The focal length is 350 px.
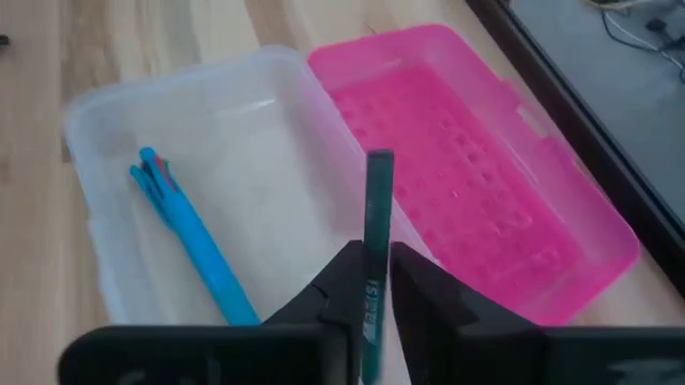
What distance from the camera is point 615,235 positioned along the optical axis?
8.44 inches

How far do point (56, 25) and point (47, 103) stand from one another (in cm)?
7.1

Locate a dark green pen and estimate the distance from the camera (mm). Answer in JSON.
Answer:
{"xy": [375, 257], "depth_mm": 99}

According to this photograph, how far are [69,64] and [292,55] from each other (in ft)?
0.488

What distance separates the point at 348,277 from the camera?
0.256 ft

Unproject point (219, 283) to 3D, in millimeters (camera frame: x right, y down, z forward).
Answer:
(-60, 43, 168)

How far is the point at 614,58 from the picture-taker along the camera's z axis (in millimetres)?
2056

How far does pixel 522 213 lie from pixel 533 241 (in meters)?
0.020

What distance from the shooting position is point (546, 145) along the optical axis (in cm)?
24.2

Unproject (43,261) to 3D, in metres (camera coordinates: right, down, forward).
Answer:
(-0.148, 0.033, 0.170)

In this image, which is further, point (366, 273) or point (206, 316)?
point (206, 316)

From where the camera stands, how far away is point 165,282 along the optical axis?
0.176 m

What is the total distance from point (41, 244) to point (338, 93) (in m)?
0.197

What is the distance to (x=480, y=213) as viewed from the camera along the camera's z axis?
0.760ft

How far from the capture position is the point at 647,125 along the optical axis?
5.966ft

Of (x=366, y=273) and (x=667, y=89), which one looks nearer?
(x=366, y=273)

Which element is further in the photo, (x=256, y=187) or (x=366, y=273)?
(x=256, y=187)

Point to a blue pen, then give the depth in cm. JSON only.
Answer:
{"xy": [189, 237], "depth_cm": 17.6}

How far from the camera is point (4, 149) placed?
19.2 cm
